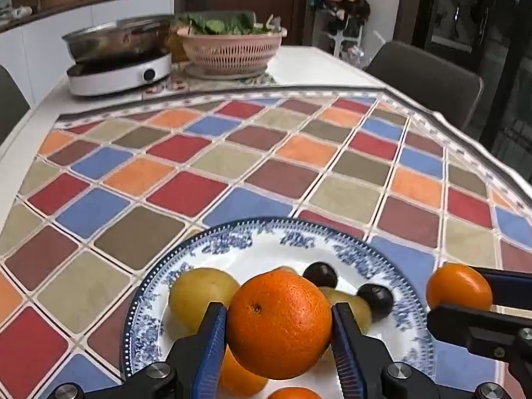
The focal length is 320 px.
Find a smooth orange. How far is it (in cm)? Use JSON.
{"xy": [277, 314], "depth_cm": 10.0}
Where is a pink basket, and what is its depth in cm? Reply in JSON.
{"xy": [240, 53], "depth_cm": 56.8}
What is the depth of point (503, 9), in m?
0.928
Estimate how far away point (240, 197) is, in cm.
32.9
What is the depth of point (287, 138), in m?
0.436
